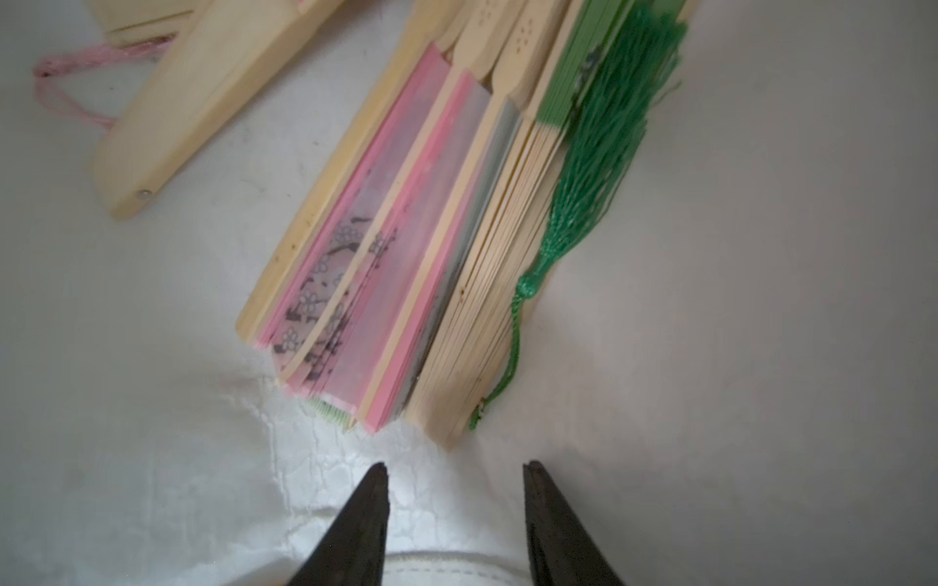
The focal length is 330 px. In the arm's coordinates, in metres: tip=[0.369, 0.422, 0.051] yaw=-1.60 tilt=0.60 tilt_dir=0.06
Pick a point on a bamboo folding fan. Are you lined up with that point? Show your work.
Bamboo folding fan: pixel (474, 172)
Where the gripper would land if lowered straight down: (465, 447)
Error right in the image ≈ 0.004 m
Error up in the image ≈ 0.085 m
Image right, in the arm's axes = (cos(yaw), sin(yaw)) = (cos(-1.60), sin(-1.60)) = (-0.029, -1.000)
Image up, in the arm's axes = (-sin(yaw), cos(yaw)) = (1.000, -0.029)
Move = error right × image right + error up × image up = 0.004 × (-0.029, -1.000) + 0.085 × (1.000, -0.029) = (0.085, -0.006) m
Goal = tip + move = (0.369, 0.422) + (0.085, -0.006) = (0.454, 0.416) m
Length of the move = √(0.085² + (-0.006)²) = 0.085 m
Lined up (within 0.02 m)? 0.085 ≥ 0.02, so no
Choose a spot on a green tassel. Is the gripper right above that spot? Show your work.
Green tassel: pixel (610, 116)
Where the gripper would land if lowered straight down: (465, 447)
Error right in the image ≈ 0.044 m
Error up in the image ≈ 0.099 m
Image right, in the arm's axes = (cos(yaw), sin(yaw)) = (cos(-1.60), sin(-1.60)) = (-0.029, -1.000)
Image up, in the arm's axes = (-sin(yaw), cos(yaw)) = (1.000, -0.029)
Move = error right × image right + error up × image up = 0.044 × (-0.029, -1.000) + 0.099 × (1.000, -0.029) = (0.098, -0.047) m
Goal = tip + move = (0.369, 0.422) + (0.098, -0.047) = (0.467, 0.375) m
Length of the move = √(0.098² + (-0.047)²) = 0.109 m
Lined up (within 0.02 m)? 0.109 ≥ 0.02, so no
